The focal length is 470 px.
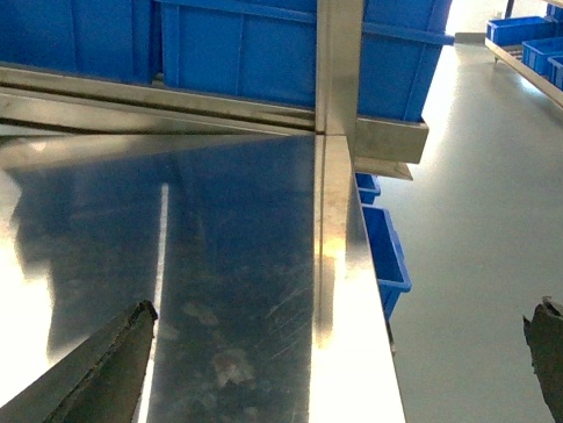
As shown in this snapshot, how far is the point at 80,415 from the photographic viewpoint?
0.078 m

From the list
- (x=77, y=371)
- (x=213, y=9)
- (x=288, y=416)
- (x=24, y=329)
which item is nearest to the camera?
(x=77, y=371)

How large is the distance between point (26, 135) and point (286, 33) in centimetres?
45.0

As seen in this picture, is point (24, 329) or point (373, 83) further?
point (373, 83)

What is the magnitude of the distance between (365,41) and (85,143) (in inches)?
18.53

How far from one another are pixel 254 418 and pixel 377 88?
616 millimetres

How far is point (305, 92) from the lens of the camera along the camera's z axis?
0.796 m

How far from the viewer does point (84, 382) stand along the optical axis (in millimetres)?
78

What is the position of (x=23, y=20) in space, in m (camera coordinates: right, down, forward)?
(-0.443, -0.329, 0.809)

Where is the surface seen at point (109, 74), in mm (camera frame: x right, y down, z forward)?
(-314, -249, 857)

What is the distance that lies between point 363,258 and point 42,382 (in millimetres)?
408

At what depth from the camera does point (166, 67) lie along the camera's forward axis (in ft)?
2.596

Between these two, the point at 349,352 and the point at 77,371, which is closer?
the point at 77,371

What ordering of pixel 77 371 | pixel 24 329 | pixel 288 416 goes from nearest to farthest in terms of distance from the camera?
pixel 77 371, pixel 288 416, pixel 24 329

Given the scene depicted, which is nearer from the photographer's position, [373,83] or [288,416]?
[288,416]

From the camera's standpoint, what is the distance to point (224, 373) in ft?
1.132

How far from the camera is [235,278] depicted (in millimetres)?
442

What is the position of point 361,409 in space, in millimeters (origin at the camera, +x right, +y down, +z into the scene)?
(55, 135, 316)

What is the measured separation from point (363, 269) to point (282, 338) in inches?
4.73

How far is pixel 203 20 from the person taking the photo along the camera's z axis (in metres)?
0.743

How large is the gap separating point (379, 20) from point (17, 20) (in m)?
0.613

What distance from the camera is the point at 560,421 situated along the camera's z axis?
88 millimetres

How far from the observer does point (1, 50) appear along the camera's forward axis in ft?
2.756
